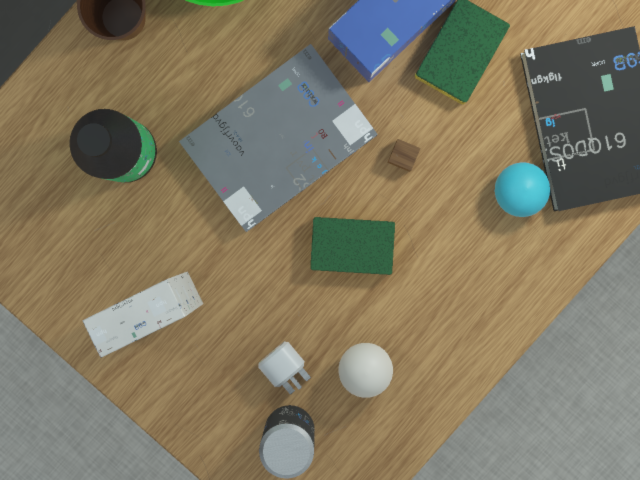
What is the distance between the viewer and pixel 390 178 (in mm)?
1375

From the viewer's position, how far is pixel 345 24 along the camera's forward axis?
1.295 m

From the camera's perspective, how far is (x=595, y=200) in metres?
1.346

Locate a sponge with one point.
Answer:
(352,245)

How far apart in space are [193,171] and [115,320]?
0.791 feet

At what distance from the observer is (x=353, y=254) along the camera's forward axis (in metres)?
1.351

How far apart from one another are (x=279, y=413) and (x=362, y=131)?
0.997 ft

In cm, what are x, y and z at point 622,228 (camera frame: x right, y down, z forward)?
(32.1, -1.2, 137.5)

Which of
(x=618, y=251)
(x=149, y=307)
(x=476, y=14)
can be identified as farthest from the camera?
(x=618, y=251)

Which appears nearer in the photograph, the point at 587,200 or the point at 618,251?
the point at 587,200

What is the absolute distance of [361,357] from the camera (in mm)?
1326

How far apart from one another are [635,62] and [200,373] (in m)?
0.561

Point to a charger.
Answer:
(283, 367)

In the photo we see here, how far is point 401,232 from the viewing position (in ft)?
4.514

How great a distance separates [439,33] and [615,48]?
0.601 feet

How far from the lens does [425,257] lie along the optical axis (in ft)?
4.515

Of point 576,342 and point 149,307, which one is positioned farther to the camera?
point 576,342

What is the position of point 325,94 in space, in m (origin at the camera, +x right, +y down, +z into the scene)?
(0.006, -0.152, 1.349)

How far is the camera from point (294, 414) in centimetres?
131.3
